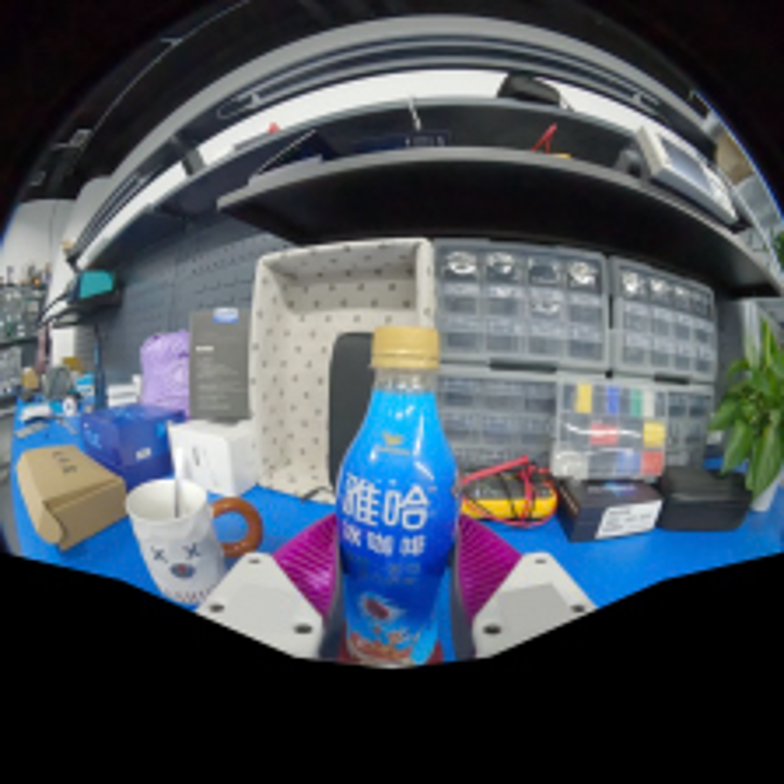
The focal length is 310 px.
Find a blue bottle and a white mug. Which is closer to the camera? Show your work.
Blue bottle: pixel (397, 488), depth ~ 10.1 cm
White mug: pixel (183, 558), depth ~ 16.1 cm
Depths: 10.1 < 16.1
Closer: blue bottle
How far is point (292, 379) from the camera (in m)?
0.482
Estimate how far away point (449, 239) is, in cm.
40.9
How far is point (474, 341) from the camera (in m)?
0.424
